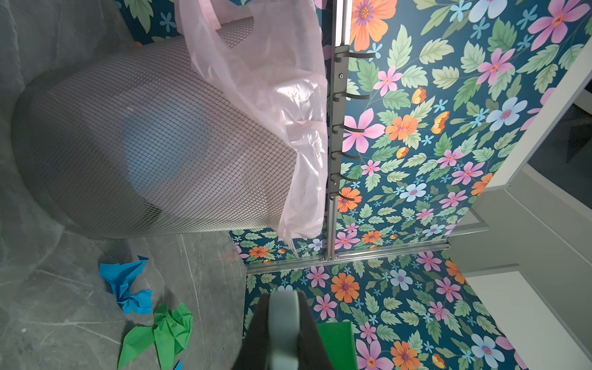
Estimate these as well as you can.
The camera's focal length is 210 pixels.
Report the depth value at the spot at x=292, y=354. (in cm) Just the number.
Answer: 7
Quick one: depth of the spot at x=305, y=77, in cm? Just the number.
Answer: 15
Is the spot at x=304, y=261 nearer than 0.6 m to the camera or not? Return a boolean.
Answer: false
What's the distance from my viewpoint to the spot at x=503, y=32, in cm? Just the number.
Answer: 43
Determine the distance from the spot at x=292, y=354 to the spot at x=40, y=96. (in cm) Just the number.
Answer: 31
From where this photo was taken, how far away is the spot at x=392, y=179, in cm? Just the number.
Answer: 69
